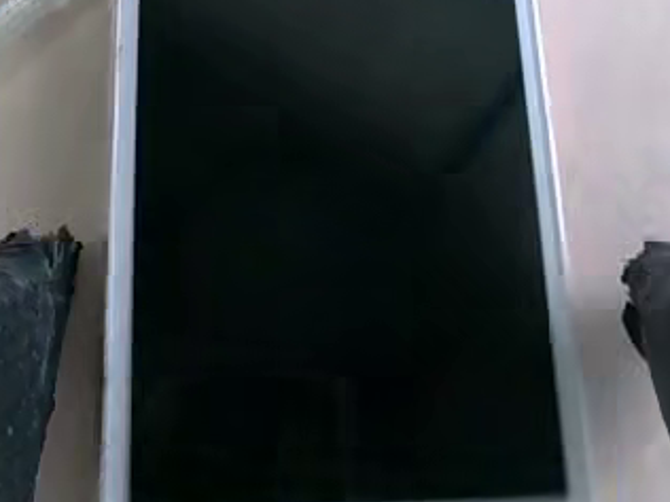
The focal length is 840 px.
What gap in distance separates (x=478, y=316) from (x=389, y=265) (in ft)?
0.04

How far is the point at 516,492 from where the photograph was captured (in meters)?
0.09

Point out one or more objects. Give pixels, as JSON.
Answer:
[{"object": "white smartphone", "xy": [331, 168]}]

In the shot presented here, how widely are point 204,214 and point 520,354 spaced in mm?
39

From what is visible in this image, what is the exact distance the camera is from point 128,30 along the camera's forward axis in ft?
0.32

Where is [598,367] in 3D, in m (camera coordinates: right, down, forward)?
(0.033, 0.014, 0.107)

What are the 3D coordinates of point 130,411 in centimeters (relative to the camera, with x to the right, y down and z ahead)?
(-2.1, 1.7, 8.7)

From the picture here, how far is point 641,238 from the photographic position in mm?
113

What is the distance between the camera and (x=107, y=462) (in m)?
0.09

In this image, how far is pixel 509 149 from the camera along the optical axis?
0.10 metres

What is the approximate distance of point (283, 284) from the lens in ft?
0.31

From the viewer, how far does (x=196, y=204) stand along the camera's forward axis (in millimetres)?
94

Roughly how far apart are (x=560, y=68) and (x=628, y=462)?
5.2 centimetres

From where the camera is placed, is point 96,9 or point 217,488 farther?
point 96,9

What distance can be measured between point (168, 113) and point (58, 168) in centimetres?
1.8

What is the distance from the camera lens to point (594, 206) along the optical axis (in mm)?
113
